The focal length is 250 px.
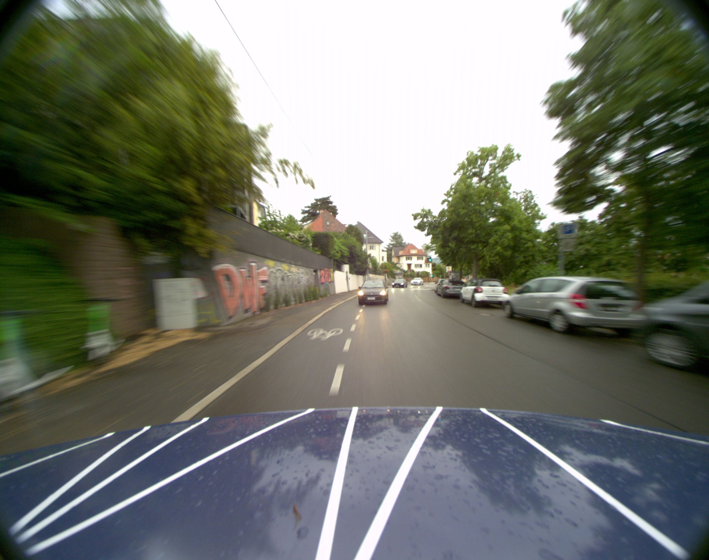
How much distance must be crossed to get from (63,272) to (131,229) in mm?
1616

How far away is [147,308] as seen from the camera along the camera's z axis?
690cm

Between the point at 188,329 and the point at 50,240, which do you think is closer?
the point at 50,240

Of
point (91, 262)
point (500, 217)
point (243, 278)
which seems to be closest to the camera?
point (91, 262)

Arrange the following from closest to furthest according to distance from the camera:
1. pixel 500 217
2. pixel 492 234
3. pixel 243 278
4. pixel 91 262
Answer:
1. pixel 91 262
2. pixel 243 278
3. pixel 500 217
4. pixel 492 234

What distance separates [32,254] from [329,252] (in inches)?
689

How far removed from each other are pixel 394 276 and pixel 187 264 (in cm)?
5045

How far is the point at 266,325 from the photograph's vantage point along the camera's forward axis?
8.40 meters

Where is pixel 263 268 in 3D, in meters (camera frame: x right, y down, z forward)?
(-4.02, -0.64, 10.80)

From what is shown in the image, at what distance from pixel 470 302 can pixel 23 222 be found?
17755 mm

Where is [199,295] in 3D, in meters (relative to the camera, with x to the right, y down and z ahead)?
(-4.58, 0.37, 7.30)

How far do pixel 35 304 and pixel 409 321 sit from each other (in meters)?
8.89

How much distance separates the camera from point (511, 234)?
710 inches

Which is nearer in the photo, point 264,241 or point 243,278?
point 243,278

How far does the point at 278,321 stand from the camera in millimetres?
9249

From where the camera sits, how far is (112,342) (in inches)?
202

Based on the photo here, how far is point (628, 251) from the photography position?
14.2 meters

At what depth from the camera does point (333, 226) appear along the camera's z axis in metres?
48.1

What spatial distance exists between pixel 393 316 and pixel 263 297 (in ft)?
17.8

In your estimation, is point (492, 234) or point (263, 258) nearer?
point (263, 258)

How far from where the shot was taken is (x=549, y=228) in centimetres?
2229

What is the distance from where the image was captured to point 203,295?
7.32m

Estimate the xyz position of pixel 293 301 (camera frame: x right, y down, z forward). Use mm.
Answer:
(-3448, 1045, 13703)
